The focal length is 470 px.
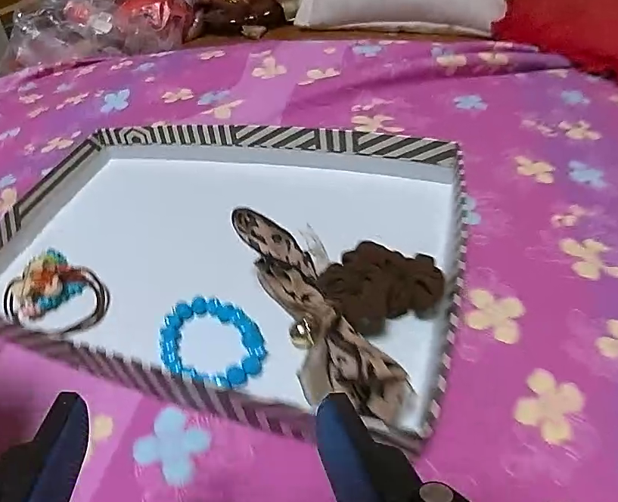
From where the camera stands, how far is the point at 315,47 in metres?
0.60

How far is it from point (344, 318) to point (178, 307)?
10.2 cm

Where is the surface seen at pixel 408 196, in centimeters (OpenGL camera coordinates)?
(7.4, 4.0, -34.0)

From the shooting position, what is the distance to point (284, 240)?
0.845 ft

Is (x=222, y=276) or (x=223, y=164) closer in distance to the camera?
(x=222, y=276)

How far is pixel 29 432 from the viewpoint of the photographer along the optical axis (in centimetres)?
21.1

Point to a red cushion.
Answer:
(607, 39)

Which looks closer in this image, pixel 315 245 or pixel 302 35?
pixel 315 245

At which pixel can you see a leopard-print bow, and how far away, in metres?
(290, 262), 0.248 metres

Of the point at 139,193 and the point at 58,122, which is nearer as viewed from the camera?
the point at 139,193

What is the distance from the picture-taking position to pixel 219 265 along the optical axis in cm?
30.0

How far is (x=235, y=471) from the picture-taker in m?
0.20

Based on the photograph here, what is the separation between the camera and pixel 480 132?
16.32 inches

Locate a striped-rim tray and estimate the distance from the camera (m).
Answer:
(267,139), 0.371 m

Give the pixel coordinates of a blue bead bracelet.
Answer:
[214,342]

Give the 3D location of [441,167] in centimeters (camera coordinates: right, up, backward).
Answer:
(10.2, 6.3, -34.0)

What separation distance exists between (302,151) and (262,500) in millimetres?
264

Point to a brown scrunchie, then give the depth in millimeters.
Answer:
[388,285], 234 millimeters

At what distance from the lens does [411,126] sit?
430 millimetres

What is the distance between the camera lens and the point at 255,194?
1.173 feet

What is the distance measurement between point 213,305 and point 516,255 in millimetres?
200

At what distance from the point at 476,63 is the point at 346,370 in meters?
0.45
